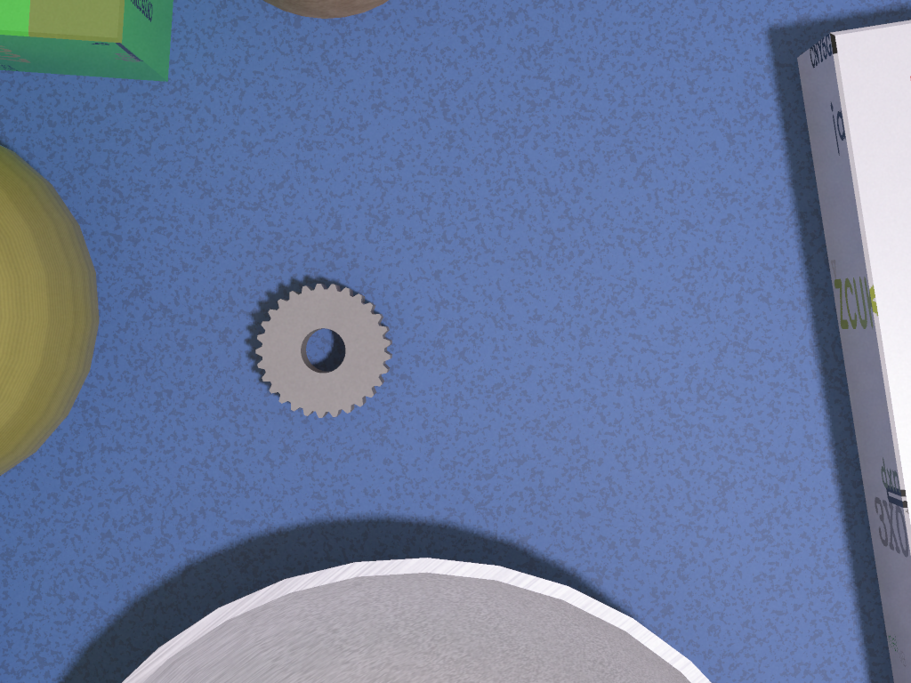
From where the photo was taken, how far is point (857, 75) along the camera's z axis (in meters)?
0.370

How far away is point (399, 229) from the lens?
1.334 ft

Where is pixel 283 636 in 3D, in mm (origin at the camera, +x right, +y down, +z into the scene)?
(-37, 63, 384)

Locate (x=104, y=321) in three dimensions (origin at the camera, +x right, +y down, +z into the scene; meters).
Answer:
(-0.080, -0.005, 0.407)

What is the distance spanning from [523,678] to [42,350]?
12.8cm

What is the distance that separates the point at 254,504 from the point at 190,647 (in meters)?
0.047

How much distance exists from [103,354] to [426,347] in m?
0.073

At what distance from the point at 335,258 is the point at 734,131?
0.095 meters

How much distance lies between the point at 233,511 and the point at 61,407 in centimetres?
5.7

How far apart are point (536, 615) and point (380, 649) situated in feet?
0.124

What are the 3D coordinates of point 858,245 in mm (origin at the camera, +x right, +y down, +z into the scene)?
(84, -20, 375)

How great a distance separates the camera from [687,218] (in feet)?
1.334

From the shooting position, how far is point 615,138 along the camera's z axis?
40.7 cm

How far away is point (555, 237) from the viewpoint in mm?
407

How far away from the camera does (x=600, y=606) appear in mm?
367

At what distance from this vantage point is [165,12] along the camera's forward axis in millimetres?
397

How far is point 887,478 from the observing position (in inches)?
15.02

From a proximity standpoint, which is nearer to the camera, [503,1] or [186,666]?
[186,666]

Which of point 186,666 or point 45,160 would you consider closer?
point 186,666

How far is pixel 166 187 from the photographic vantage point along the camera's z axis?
40.7cm
